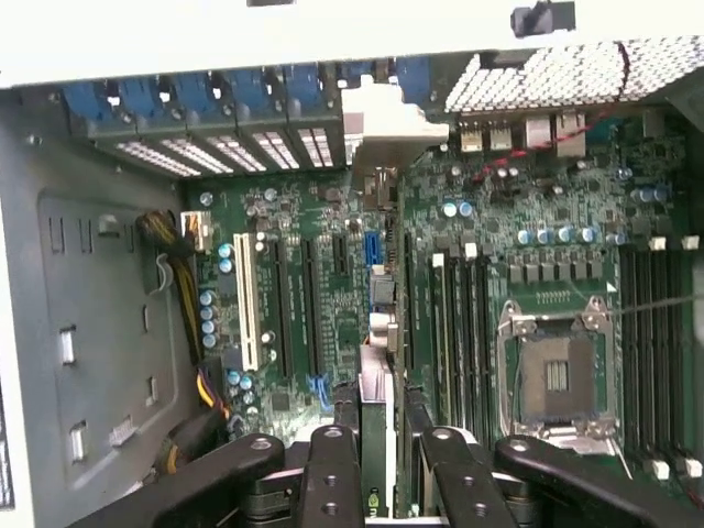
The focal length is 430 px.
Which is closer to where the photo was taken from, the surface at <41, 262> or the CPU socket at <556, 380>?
surface at <41, 262>

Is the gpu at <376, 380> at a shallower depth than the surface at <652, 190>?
Yes.

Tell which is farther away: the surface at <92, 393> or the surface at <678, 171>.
surface at <678, 171>

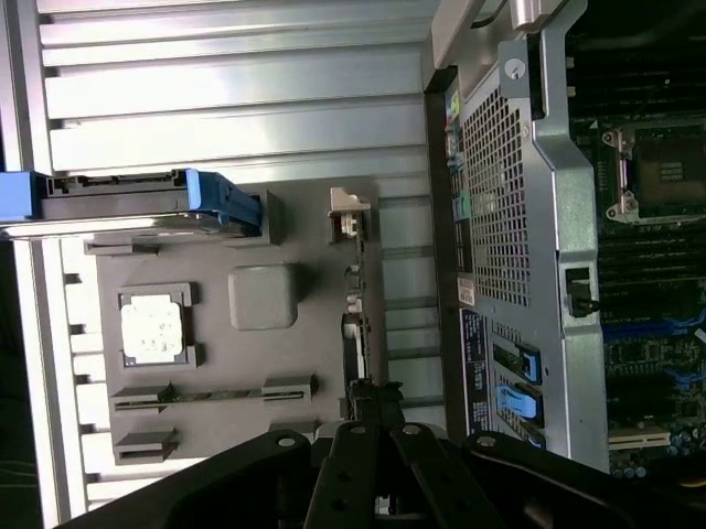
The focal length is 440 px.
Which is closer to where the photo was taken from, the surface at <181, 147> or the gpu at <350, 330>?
gpu at <350, 330>

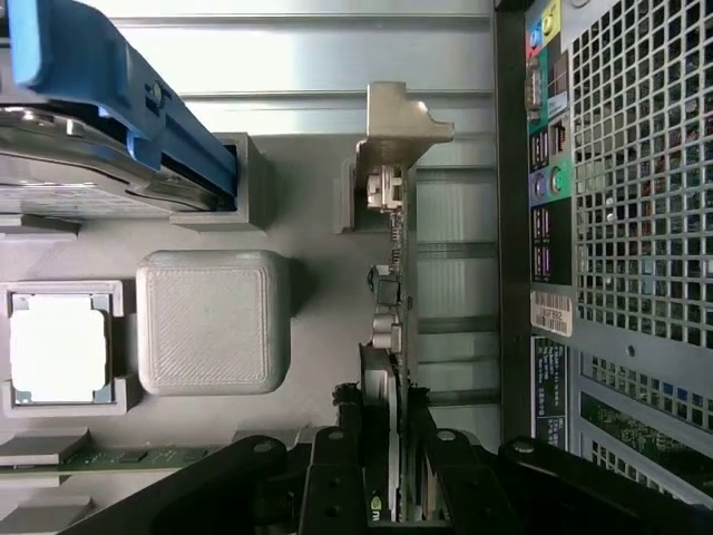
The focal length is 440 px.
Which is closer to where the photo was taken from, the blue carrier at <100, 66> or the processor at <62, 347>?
blue carrier

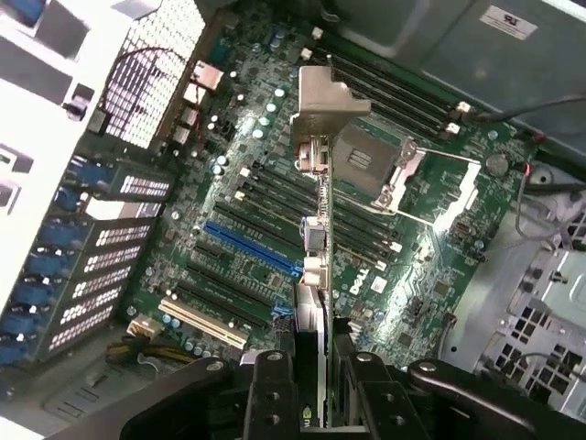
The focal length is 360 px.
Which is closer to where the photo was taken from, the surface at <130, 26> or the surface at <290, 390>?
surface at <290, 390>

